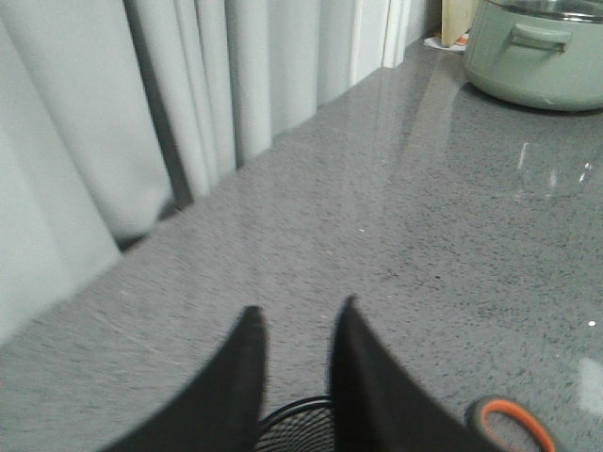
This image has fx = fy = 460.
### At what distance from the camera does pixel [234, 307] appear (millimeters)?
367

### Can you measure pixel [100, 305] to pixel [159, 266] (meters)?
0.056

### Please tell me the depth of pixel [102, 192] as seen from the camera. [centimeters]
42.6

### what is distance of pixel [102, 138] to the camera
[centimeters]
40.5

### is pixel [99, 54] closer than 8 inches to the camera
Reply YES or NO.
NO.

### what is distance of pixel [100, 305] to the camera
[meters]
0.365

